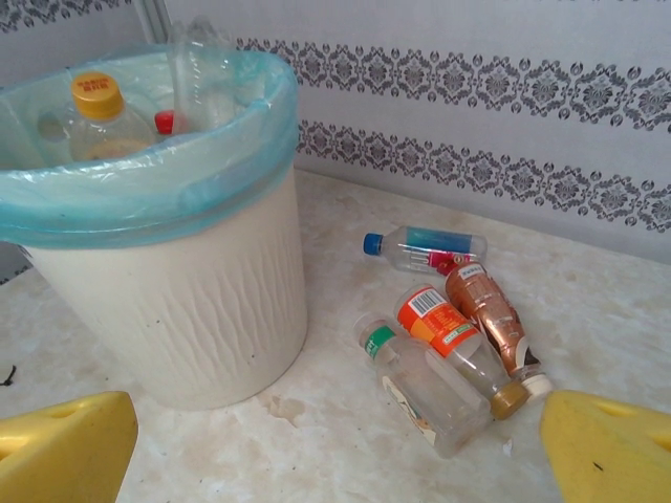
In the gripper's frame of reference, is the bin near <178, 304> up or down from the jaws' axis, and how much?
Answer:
The gripper's vertical error to the bin near <178, 304>, expressed in its own frame, is 9.7 centimetres down.
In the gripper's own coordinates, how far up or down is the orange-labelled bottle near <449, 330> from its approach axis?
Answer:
The gripper's vertical error to the orange-labelled bottle near <449, 330>, expressed in its own frame, is 18.1 centimetres down.
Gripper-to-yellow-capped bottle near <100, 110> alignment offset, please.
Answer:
Move 16.5 centimetres to the left and 4.0 centimetres up to align with the yellow-capped bottle near <100, 110>.
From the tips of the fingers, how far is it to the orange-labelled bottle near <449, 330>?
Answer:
approx 35.4 centimetres
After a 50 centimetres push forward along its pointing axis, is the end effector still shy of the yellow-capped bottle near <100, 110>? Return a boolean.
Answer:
False
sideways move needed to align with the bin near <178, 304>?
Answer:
Roughly 11.9 centimetres to the left.
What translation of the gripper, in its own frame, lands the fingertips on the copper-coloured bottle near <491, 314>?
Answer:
The fingertips will meet the copper-coloured bottle near <491, 314> after a gripper-frame move of 16.8 centimetres to the right, 17.7 centimetres down and 30.2 centimetres forward.
